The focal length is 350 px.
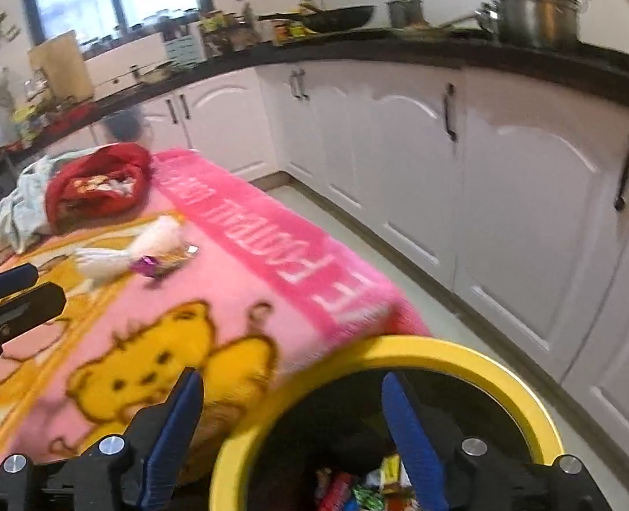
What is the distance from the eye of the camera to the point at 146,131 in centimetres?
142.5

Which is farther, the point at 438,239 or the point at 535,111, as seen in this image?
the point at 438,239

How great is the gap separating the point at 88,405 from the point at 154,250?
197 millimetres

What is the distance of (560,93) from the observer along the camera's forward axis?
0.418 metres

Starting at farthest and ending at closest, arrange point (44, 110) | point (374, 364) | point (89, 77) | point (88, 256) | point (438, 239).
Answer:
1. point (89, 77)
2. point (44, 110)
3. point (438, 239)
4. point (88, 256)
5. point (374, 364)

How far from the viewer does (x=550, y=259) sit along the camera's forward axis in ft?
1.875

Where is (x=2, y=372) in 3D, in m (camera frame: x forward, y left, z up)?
(0.271, 0.361, -0.126)

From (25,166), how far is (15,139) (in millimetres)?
498

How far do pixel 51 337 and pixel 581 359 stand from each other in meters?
0.886

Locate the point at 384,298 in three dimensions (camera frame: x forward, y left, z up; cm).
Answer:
(30.6, -6.2, -3.7)

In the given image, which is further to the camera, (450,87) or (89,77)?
(89,77)

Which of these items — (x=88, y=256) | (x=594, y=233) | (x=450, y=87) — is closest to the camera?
(x=88, y=256)

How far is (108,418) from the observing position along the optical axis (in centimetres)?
22.1

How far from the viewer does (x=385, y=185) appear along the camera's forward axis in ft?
3.410

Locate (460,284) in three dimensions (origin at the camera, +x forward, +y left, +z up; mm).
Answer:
(883, -389, -72)

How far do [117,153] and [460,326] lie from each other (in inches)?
36.97

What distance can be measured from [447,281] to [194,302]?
0.777 meters

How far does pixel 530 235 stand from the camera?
60.4cm

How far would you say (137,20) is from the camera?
63.25 inches

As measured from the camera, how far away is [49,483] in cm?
4.9

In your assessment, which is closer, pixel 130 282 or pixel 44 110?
pixel 130 282

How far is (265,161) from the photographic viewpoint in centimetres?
177.3

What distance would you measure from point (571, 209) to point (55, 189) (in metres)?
0.915
